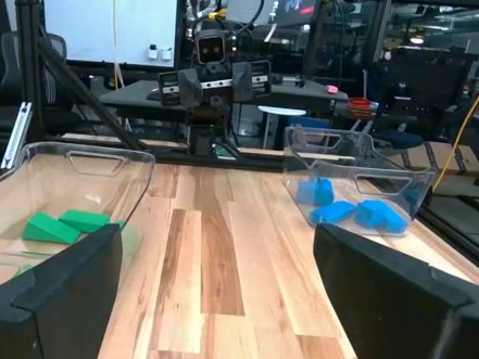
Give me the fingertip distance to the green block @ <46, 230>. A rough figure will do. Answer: Roughly 37 centimetres.
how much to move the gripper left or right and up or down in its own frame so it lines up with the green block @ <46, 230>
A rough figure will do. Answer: Left 19 centimetres, down 16 centimetres.
